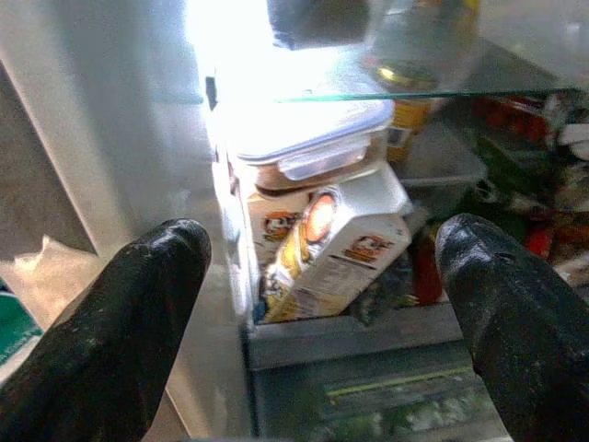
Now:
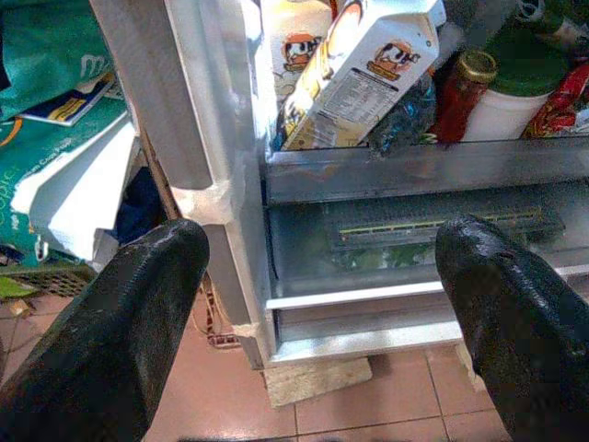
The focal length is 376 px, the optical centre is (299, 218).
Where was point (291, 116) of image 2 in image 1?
[272, 288]
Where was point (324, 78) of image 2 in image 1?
[304, 261]
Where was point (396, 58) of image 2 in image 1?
[371, 246]
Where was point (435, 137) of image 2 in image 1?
[416, 299]
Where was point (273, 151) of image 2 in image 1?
[255, 323]
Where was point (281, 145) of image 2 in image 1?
[263, 314]
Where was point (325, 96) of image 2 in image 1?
[305, 277]
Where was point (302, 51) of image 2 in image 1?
[281, 224]
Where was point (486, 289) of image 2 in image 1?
on the gripper
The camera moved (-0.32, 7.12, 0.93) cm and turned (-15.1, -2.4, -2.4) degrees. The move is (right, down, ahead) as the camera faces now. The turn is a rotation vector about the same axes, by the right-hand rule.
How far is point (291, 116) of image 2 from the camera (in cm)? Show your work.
In image 1: (272, 288)
Lens distortion: small
Without the rotation = (272, 288) rotated by (15.1, 2.4, 2.4) degrees = (287, 187)
Shift in y = 187 - 116 = 71 px
Pixels from centre = 187 - 218 = -31 px
Depth = (focal length * move down - pixels from centre * move ahead) / shift = (376 * 7.12 - (-31) * 0.93) / 71 = (2677.12 - (-28.83)) / 71 = 2705.95 / 71 = 38.1 cm
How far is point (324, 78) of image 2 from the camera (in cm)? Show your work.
In image 1: (304, 261)
Lens distortion: small
Without the rotation = (304, 261) rotated by (15.1, 2.4, 2.4) degrees = (320, 162)
Shift in y = 162 - 78 = 84 px
Pixels from centre = 162 - 218 = -56 px
Depth = (focal length * move down - pixels from centre * move ahead) / shift = (376 * 7.12 - (-56) * 0.93) / 84 = (2677.12 - (-52.08)) / 84 = 2729.2 / 84 = 32.5 cm
